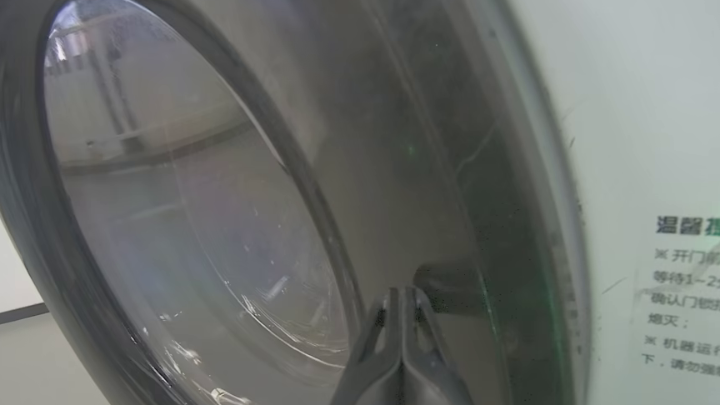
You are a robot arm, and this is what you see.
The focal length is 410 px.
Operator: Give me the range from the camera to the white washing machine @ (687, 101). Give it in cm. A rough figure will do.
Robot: The camera is 8 centimetres from the white washing machine @ (687, 101).
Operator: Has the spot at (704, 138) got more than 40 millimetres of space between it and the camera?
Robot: Yes.
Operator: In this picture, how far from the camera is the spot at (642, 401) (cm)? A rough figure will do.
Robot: I'd estimate 10 centimetres.
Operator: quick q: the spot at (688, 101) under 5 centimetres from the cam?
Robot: No.
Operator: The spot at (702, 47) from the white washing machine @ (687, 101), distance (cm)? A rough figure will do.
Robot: About 1 centimetre, straight-line.
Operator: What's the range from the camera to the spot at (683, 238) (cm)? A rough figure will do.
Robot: The depth is 8 centimetres.
